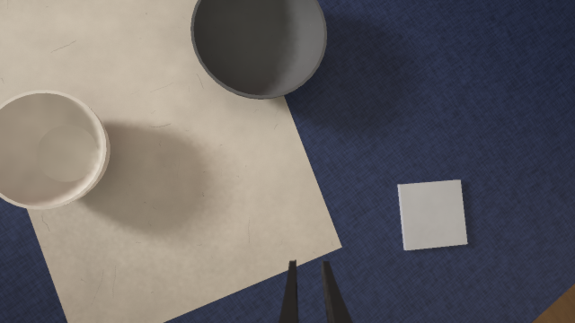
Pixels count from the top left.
Report the depth value at the tile at (x=432, y=214). (Unit: millimeters) Tell me briefly.

About 394 mm from the camera.

Tell me the distance between the camera and the surface at (x=116, y=231). (Unit: millimeters) Tell me briefly.

I'd estimate 359 mm.

So how far away from us is the bowl at (x=259, y=44) in this picture, in millimeters? Tell me briefly.

The depth is 387 mm.

How far is the surface at (x=329, y=232) from me, looking through this camera, in millimeters? Tell me briefly.

About 385 mm.

Give me the depth of the surface at (x=27, y=275). (Unit: millimeters) Tell me briefly.

Maybe 347 mm.

What's the distance from my viewpoint to the surface at (x=406, y=139), in millimeters? Tell me briefly.

The depth is 403 mm.

Depth to the surface at (x=535, y=133), please. (Unit: millimeters) Tell me briefly.

About 423 mm from the camera.

How far is the surface at (x=184, y=159) from where the picture was taken, in millimeters? Tell me briefly.

I'd say 372 mm.

